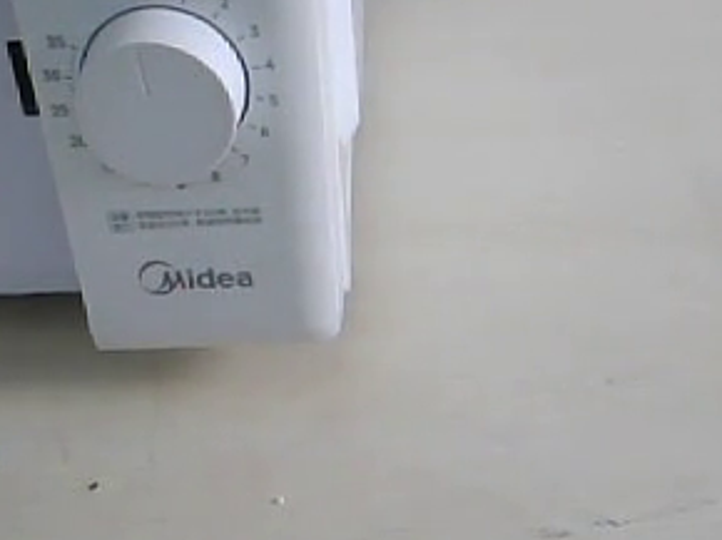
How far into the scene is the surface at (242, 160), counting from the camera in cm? 34.6cm
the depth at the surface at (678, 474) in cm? 36.4cm
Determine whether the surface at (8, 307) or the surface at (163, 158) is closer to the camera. The surface at (163, 158)
